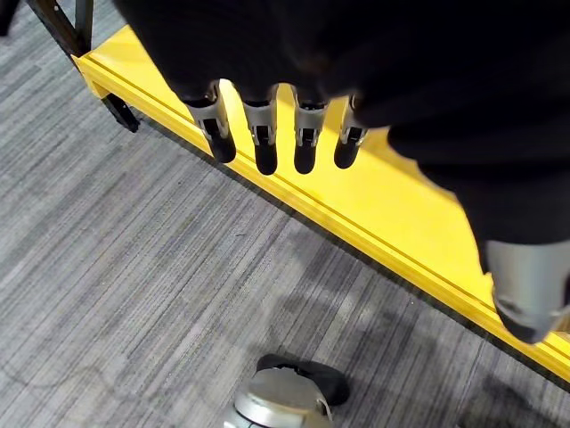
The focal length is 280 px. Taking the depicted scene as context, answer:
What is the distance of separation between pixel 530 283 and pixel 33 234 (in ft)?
2.681

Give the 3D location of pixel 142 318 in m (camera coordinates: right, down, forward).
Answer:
(-0.301, 0.179, 0.564)

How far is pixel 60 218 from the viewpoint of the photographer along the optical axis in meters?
0.615

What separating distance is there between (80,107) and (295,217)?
0.623 m

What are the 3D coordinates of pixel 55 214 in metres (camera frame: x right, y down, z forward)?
(-0.522, -0.035, 0.618)

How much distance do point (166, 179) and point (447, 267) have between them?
603 millimetres

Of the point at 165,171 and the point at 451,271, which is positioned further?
the point at 165,171

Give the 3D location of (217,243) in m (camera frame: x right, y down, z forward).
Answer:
(-0.163, 0.030, 0.616)

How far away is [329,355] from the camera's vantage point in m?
0.568

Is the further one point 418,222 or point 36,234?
point 36,234

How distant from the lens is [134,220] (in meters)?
0.619

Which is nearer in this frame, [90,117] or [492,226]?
[492,226]

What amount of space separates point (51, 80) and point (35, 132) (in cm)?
17.7

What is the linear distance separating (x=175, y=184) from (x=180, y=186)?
15 mm

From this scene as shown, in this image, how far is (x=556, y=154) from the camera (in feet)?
0.233

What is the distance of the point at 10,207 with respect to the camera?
62.0 centimetres

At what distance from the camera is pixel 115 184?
0.646m

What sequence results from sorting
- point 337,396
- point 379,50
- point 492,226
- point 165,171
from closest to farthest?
point 379,50, point 492,226, point 337,396, point 165,171

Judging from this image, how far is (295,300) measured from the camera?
594 millimetres

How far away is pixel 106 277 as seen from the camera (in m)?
0.579

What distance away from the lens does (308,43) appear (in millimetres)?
58

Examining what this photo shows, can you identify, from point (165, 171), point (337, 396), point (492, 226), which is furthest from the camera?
point (165, 171)

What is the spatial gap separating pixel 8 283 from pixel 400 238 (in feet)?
2.522
